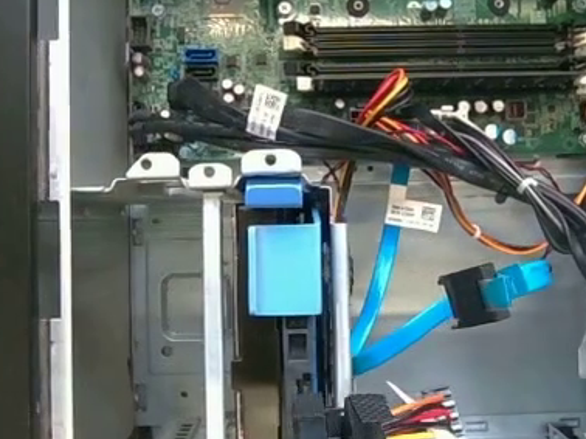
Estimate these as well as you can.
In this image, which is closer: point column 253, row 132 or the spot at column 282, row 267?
spot at column 282, row 267

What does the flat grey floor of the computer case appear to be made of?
Sheet metal

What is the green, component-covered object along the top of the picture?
A computer motherboard

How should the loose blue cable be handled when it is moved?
Hold its connector and avoid sharp bends

